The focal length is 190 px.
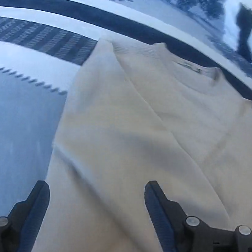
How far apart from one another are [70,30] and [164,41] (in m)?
0.23

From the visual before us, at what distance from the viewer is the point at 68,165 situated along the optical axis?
0.668 feet

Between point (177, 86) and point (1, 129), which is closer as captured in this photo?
point (1, 129)

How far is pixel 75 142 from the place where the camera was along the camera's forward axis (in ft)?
0.71

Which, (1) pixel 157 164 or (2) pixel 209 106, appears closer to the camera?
(1) pixel 157 164

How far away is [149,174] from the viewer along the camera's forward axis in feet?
0.74

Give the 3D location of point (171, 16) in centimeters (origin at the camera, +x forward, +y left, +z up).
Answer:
(56.1, -17.0, 37.8)

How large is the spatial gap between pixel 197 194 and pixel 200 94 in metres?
0.21

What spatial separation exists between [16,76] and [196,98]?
0.32m

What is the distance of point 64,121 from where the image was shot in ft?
0.75

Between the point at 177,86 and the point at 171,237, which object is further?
the point at 177,86

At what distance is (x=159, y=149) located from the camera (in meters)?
0.24

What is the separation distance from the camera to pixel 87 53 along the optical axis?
0.31m

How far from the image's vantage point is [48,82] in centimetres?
25.2

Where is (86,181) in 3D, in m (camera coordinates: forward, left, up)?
(0.201, 0.043, -0.062)

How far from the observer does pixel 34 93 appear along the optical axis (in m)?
0.23

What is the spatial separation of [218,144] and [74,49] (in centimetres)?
31.1
